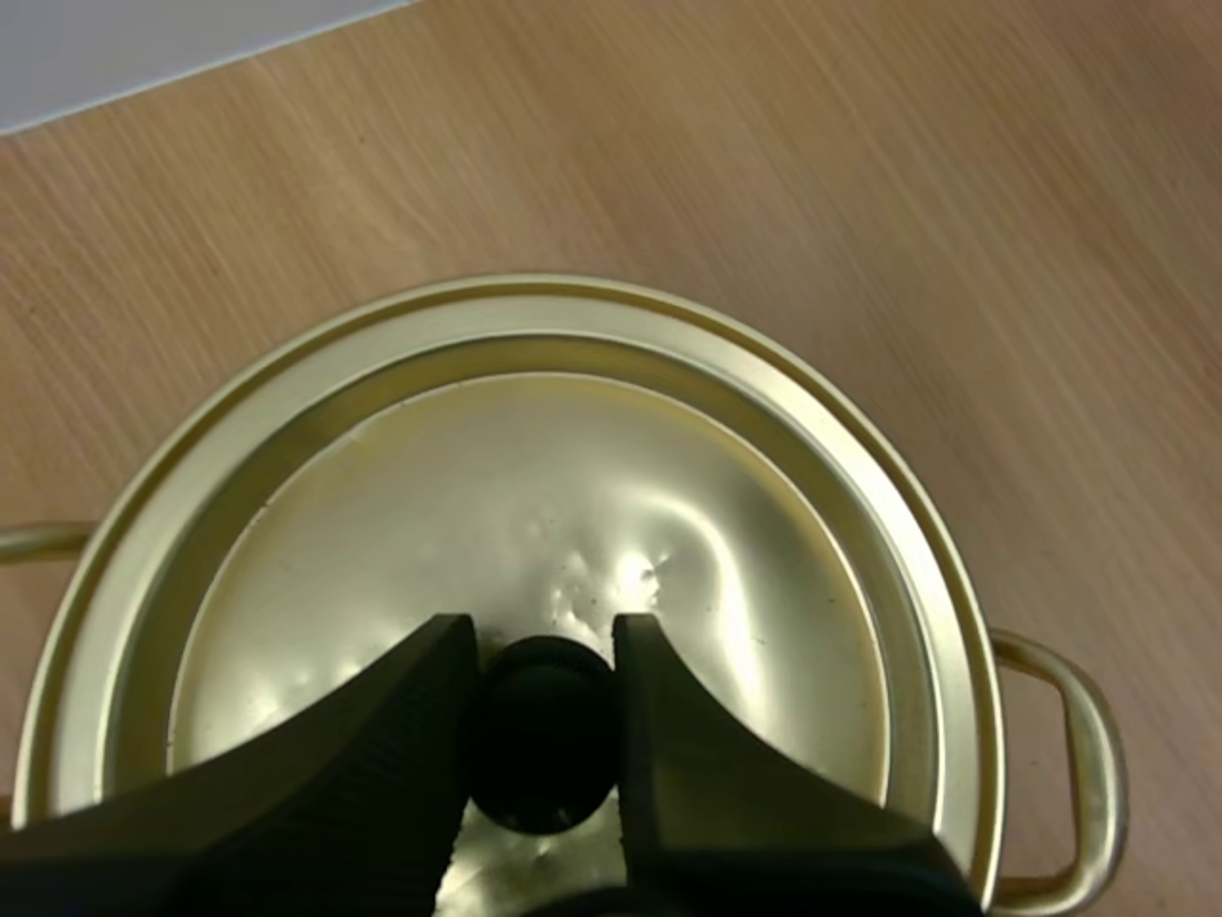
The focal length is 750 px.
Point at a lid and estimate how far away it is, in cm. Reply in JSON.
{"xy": [524, 453], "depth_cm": 15.2}
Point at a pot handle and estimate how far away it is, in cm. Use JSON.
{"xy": [1096, 755], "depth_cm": 13.3}
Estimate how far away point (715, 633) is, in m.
0.150
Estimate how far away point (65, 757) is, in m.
0.128
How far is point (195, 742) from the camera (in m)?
0.137
